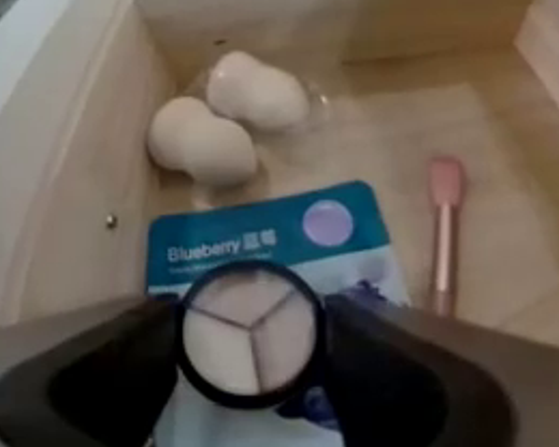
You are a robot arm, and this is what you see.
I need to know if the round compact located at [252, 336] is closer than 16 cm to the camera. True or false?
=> true
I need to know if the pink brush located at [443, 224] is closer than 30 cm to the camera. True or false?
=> true
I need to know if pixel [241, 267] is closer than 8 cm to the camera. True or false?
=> false
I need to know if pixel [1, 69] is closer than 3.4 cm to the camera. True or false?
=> false
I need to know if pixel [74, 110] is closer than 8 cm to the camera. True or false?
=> false
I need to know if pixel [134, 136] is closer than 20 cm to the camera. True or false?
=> true
